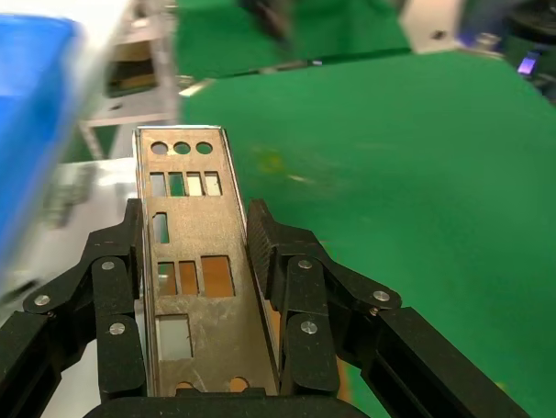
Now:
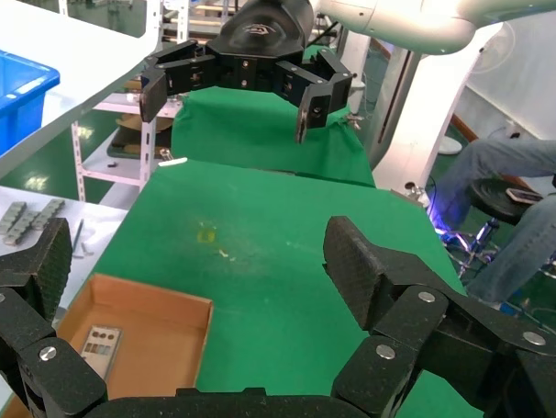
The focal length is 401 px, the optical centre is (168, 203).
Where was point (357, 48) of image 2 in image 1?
out of view
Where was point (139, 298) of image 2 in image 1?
hidden
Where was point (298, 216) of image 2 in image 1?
[361, 110]
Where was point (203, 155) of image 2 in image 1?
[213, 68]
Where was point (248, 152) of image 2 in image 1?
[262, 51]
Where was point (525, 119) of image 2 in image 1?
out of view
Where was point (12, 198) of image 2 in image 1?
hidden
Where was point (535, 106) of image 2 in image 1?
out of view
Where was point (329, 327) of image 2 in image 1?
[447, 229]
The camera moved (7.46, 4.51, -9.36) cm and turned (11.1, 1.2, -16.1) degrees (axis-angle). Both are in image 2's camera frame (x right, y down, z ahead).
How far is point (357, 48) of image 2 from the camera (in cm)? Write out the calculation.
Match in image 1: out of view, so can't triangulate
Estimated depth ≈ 317.6 cm
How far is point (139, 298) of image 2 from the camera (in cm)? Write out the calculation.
Match in image 1: hidden, so can't triangulate
Estimated depth ≈ 57.3 cm
